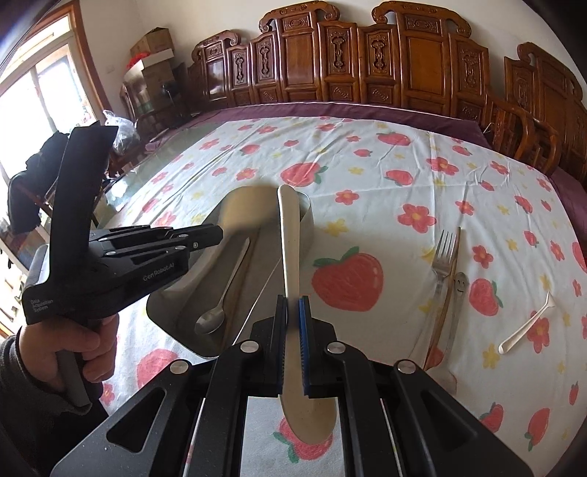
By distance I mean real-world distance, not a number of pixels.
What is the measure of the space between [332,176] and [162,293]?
31.3 cm

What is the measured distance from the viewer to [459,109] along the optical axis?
0.72 meters

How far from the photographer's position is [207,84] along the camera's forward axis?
1.35 m

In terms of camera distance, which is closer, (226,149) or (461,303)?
(461,303)

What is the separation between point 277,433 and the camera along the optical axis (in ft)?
0.49

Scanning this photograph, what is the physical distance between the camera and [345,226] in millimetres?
292

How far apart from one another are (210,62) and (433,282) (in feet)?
6.36

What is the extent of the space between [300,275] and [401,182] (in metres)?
0.23

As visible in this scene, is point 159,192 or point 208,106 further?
point 208,106

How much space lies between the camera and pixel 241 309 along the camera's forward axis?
240mm

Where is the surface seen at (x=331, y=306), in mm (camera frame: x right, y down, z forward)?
(40, 60, 226)

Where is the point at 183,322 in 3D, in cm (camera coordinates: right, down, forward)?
(-13.1, 9.0, 23.9)

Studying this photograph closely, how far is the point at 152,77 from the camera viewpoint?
1179mm

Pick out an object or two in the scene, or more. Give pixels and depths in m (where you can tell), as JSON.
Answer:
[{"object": "strawberry-print cloth", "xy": [367, 165], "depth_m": 0.377}, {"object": "small white plastic spoon", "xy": [528, 325]}, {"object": "fork", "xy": [444, 257], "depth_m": 0.231}]

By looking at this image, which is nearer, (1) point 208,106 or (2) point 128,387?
(2) point 128,387

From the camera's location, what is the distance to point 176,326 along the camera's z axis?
234 mm

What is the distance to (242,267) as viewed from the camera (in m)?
0.28

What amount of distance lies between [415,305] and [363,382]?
180mm
